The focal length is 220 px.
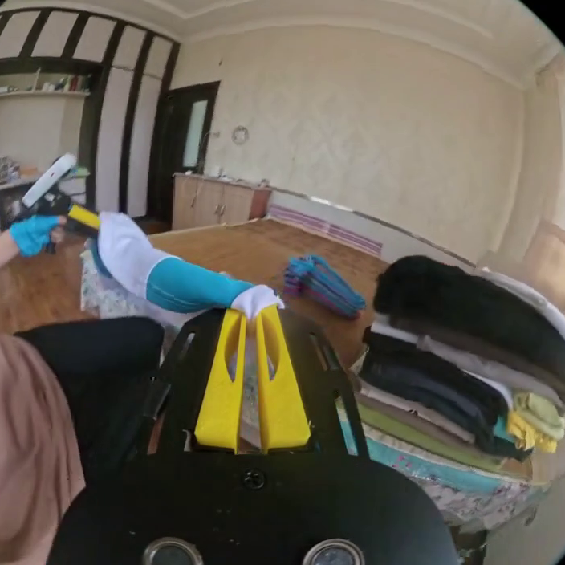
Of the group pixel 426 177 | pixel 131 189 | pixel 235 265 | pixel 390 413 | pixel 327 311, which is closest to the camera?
pixel 390 413

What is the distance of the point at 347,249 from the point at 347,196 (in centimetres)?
61.3

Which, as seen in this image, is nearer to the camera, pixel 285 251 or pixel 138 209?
pixel 285 251

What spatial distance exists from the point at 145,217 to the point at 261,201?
2.25 metres

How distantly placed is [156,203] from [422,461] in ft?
14.04

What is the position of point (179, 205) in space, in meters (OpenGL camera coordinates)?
(-1.304, 1.028, -2.620)

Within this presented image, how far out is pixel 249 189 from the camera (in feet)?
7.31

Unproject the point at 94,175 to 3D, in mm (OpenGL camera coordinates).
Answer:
(-2484, 1546, -2179)

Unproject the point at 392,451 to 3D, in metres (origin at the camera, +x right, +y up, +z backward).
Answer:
(0.301, -0.424, -0.444)

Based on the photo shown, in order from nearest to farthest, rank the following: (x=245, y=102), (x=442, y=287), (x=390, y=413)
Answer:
(x=442, y=287), (x=390, y=413), (x=245, y=102)

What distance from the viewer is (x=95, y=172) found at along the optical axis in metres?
2.17

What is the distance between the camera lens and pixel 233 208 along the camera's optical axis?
7.745 ft

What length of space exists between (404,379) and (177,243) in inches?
48.36

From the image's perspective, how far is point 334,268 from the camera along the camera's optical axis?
150.5 centimetres

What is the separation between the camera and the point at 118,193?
264.1cm

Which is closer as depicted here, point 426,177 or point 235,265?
point 235,265

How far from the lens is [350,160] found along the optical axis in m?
2.18

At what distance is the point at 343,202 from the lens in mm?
2334

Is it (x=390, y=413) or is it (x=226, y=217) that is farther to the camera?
(x=226, y=217)

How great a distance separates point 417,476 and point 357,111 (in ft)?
9.33

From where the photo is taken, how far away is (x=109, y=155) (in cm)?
226.8

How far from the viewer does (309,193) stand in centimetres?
244.3

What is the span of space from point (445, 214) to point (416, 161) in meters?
0.60
